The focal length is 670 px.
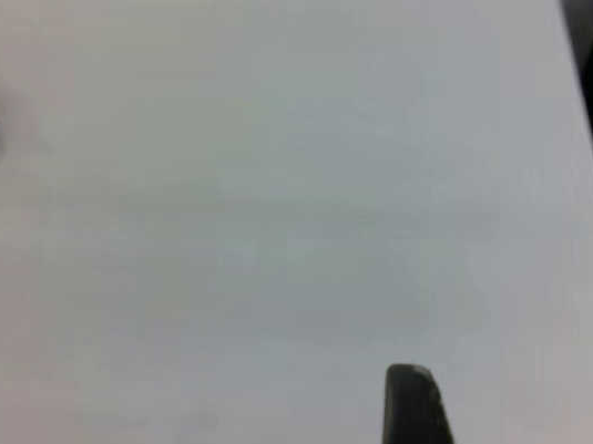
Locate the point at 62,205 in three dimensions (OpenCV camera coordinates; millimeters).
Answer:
(-186, -13, 535)

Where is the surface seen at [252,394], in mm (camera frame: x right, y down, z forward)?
(-31, 120, 467)

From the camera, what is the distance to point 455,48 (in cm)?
64.1

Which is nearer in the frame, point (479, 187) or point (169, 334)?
point (169, 334)

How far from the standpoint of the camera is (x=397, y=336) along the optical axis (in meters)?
0.495

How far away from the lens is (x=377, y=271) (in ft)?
1.707

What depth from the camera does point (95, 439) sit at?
17.59 inches

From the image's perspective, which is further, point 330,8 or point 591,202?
point 330,8

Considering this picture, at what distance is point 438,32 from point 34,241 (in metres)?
0.411

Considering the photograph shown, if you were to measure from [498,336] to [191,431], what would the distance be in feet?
0.755

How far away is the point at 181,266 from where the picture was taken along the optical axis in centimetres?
51.4

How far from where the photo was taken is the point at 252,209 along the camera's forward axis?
0.542 m

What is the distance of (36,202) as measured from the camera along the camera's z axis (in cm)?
53.5

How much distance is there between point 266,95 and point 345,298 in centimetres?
20.5

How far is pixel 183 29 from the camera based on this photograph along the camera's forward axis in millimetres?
636

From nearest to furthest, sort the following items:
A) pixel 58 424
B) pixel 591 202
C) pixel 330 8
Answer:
pixel 58 424 → pixel 591 202 → pixel 330 8

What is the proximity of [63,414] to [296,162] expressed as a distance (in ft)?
0.870

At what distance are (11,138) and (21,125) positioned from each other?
1.5 cm

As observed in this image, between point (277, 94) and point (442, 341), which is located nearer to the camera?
point (442, 341)

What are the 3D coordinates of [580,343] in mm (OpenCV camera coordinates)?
(206, 89, 500)

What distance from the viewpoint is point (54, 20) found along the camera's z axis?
24.91 inches

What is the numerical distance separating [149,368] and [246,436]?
3.31 inches

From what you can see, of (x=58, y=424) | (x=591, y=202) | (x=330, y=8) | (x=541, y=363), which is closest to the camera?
(x=58, y=424)
